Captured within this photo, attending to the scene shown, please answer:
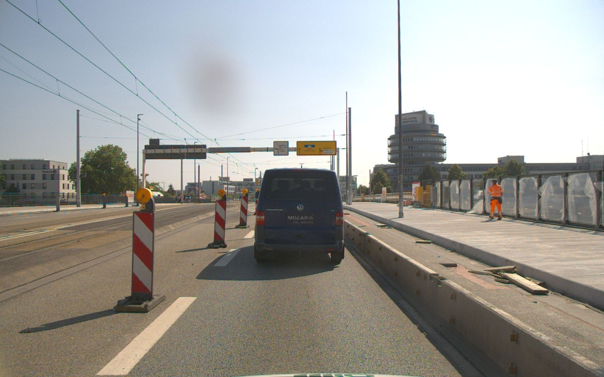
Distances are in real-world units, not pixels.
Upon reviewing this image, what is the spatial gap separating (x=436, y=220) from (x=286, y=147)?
53.0 meters

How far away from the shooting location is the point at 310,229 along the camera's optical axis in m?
9.81

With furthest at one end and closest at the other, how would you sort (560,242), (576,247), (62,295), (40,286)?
1. (560,242)
2. (576,247)
3. (40,286)
4. (62,295)

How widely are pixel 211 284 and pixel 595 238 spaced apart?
10.4 metres

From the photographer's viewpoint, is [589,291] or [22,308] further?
[589,291]

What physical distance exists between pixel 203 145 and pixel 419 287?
70.5 metres

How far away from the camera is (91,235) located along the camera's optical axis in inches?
575

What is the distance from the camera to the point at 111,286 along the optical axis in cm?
775

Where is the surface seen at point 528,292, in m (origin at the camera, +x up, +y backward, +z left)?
(-1.66, -8.23, -3.59)

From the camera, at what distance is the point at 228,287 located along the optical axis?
7.92 m

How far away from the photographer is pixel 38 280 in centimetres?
819

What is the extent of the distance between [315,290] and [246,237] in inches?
347

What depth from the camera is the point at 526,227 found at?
17.1 m

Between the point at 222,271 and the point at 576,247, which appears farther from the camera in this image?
the point at 576,247

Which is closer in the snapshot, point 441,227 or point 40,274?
point 40,274

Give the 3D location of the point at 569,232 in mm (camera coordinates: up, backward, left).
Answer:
(-1328, -15011, -7762)

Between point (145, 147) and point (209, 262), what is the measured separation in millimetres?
68774

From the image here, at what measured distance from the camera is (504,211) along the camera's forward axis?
2173 centimetres

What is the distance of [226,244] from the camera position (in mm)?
13433

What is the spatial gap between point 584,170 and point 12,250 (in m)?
17.1

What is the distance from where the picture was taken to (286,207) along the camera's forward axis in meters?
9.82

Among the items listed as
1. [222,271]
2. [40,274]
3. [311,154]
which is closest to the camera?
[40,274]

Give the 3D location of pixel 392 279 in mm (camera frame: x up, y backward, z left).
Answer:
(-1540, -8693, -1456)
